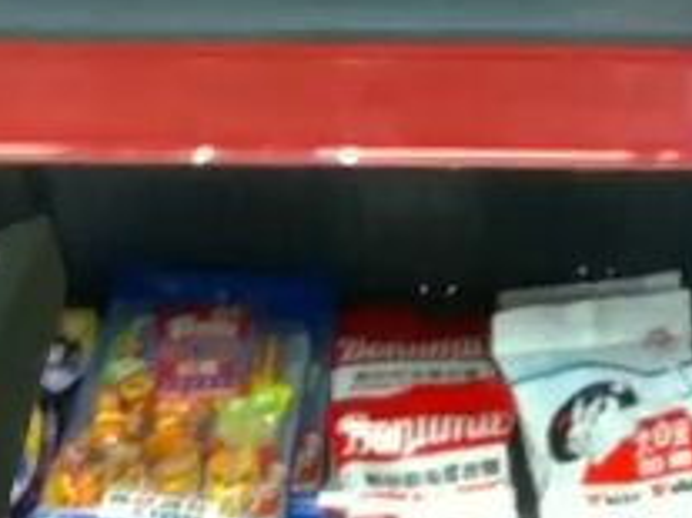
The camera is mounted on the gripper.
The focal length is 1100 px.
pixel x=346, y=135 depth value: 14.8 inches
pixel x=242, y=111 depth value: 14.9 inches
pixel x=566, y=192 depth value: 30.6 inches
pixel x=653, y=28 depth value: 14.3 inches
